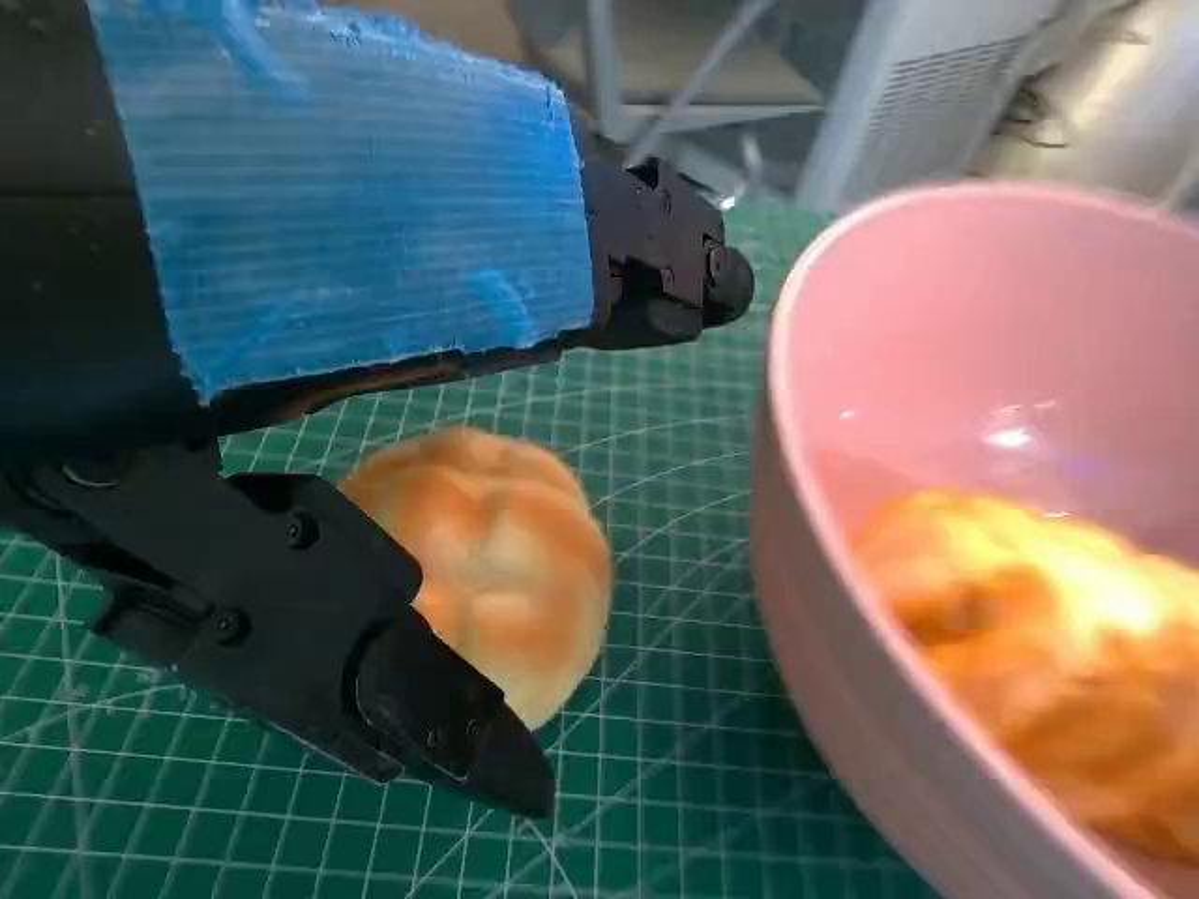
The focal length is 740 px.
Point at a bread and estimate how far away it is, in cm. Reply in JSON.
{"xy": [501, 532], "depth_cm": 15.7}
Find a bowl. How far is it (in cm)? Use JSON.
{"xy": [976, 336], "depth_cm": 21.1}
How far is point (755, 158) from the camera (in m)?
1.218
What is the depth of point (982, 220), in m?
0.193
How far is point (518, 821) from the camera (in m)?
0.165
